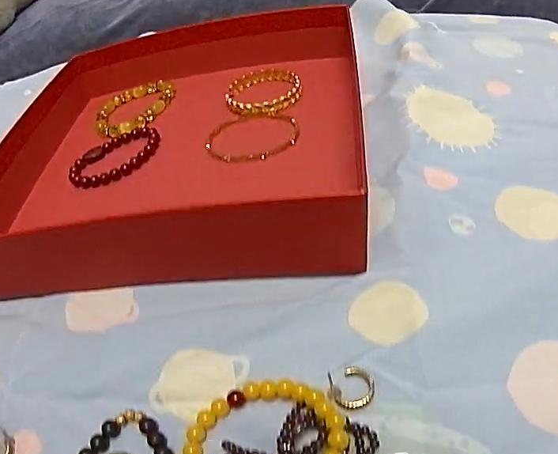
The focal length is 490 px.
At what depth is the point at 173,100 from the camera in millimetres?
385

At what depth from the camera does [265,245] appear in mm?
215

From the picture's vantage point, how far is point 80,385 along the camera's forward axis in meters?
0.208

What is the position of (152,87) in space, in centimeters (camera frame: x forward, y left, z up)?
(40.3, 10.7, 12.4)

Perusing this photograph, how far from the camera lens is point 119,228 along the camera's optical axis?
21.3 cm

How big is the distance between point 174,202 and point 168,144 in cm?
6.8

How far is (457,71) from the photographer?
36.0 centimetres

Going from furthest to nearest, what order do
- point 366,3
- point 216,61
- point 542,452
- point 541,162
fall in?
point 366,3
point 216,61
point 541,162
point 542,452

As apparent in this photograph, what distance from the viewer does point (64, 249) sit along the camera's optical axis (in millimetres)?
224

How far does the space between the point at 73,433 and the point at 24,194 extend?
20.2cm

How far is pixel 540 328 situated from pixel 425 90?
0.187 metres

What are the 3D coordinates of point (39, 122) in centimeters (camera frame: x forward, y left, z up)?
(34.9, 18.5, 9.2)

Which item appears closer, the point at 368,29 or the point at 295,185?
the point at 295,185

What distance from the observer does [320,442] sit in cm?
16.3

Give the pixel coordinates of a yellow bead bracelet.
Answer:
[269, 452]

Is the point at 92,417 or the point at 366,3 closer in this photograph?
the point at 92,417

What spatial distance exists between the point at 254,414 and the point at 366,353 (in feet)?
0.172

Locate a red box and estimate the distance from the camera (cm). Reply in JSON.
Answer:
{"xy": [178, 252], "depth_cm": 22.3}

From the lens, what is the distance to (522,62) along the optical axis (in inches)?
14.56
